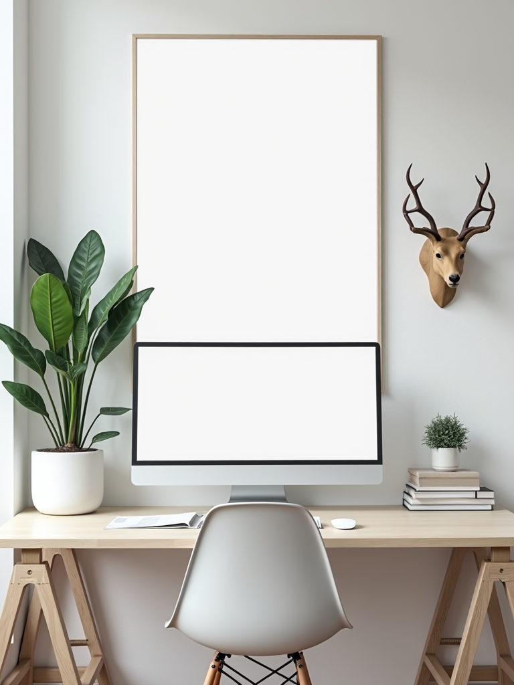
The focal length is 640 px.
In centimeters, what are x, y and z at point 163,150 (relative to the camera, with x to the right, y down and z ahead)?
(-33, -67, 225)

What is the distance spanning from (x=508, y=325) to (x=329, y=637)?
1.32m

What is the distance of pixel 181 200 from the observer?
2.25 m

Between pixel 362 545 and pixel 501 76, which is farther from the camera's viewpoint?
pixel 501 76

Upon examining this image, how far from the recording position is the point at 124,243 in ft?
7.42

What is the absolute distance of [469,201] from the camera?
229 cm

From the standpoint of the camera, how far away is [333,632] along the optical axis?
4.85 feet

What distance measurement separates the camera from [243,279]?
2.24 m

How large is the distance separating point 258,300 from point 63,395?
2.41ft

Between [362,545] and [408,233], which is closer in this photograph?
[362,545]

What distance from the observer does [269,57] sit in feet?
7.38

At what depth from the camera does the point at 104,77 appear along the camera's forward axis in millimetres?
2268

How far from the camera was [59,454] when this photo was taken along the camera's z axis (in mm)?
1987

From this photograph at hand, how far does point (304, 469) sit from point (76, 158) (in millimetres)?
1335

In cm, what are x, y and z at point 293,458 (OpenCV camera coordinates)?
(11, 36, 201)

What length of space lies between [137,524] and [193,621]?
0.46m

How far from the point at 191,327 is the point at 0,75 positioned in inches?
40.8

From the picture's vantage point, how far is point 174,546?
172 centimetres

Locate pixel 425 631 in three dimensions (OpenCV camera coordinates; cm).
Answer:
(58, 100, 223)

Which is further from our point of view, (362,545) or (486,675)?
(486,675)

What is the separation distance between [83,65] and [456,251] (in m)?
1.45
